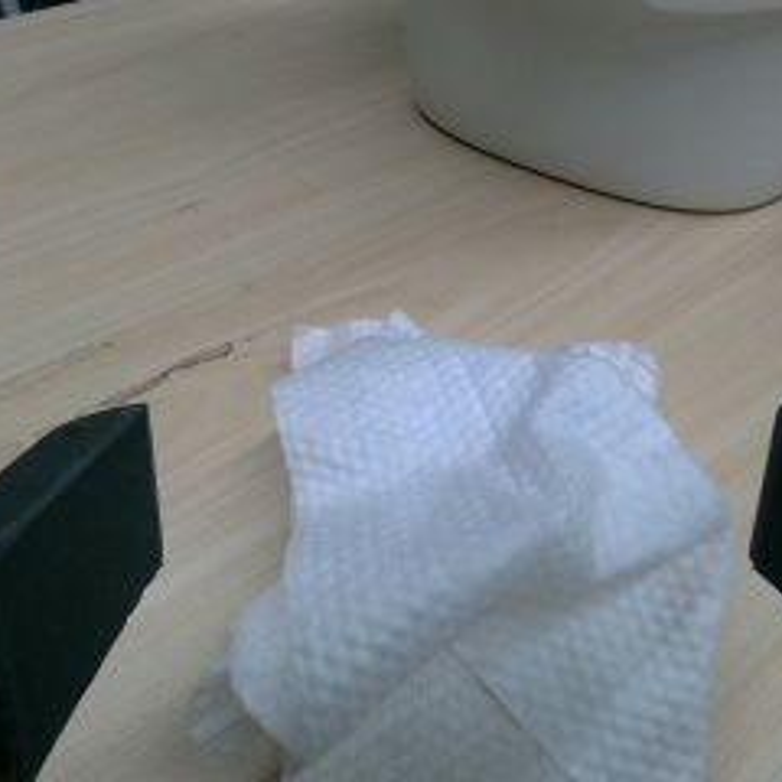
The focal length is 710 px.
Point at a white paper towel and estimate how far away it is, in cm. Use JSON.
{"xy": [555, 659], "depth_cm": 13.5}
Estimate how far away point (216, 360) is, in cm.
21.7
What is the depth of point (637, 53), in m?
0.229
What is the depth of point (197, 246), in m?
0.257
